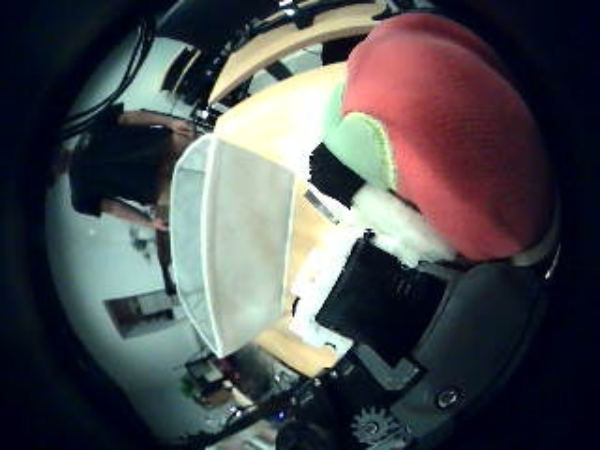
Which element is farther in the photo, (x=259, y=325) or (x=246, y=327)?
(x=259, y=325)

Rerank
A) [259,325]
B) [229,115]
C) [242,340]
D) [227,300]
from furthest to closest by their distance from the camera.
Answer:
[229,115], [259,325], [242,340], [227,300]

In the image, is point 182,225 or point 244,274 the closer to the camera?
point 244,274

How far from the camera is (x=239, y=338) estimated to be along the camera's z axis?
180 mm

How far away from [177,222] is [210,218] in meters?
0.23

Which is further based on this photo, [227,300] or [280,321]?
[280,321]

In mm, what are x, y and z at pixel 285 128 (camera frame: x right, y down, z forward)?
(-28, -200, 271)

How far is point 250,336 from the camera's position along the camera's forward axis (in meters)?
0.20

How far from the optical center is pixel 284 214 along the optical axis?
9.52 inches

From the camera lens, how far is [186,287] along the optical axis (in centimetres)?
29.0

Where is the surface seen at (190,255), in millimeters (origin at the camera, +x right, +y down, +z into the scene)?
(-276, 88, 298)

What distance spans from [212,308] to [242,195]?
14.7cm

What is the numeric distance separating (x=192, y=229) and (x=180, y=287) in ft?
0.53

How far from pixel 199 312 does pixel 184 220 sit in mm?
222

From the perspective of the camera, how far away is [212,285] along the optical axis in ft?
0.47

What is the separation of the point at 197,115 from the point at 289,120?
2.40m

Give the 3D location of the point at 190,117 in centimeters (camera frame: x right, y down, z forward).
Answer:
(-171.9, -164.7, 152.6)

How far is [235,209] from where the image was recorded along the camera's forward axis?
161 mm

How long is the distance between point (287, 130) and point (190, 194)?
0.27 m

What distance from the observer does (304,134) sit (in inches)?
9.69

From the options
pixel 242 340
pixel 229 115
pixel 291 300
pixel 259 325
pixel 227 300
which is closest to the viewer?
pixel 227 300

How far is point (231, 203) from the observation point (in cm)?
15.5

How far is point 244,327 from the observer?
7.49 inches
